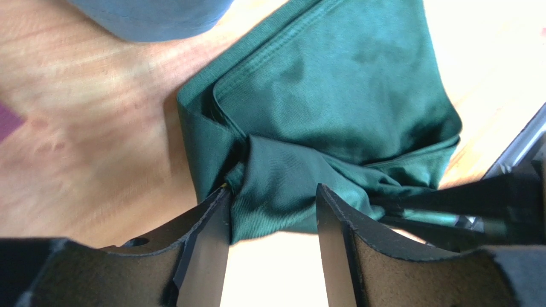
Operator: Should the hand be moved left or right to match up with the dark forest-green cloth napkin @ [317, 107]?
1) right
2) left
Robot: 1
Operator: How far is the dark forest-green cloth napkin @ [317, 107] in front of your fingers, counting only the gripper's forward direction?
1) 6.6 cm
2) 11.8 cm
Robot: 1
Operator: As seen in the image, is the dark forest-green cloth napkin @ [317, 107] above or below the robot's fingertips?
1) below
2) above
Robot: 2
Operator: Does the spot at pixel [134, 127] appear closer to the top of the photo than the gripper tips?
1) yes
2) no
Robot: 1
